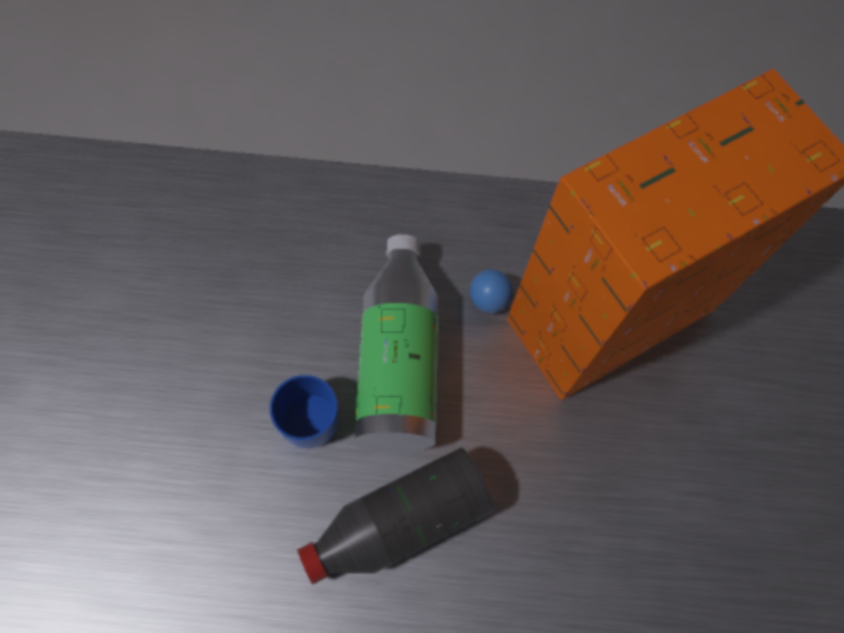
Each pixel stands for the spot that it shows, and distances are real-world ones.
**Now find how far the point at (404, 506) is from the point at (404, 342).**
5 in.

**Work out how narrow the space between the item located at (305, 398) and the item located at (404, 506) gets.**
2 in.

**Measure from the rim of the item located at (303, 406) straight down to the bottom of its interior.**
2 in.

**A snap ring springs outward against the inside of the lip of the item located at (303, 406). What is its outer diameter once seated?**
2 in.

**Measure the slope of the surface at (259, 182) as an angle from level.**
0°.

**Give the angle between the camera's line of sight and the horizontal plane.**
68°.

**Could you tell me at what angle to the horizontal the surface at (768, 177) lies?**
0°.

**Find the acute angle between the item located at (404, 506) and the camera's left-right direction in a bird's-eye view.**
27°.

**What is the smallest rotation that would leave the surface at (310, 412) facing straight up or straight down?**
0°.

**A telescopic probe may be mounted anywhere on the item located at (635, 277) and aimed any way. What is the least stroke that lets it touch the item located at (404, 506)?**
4 in.

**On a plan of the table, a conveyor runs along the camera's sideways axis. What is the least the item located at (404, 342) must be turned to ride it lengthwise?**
88°.

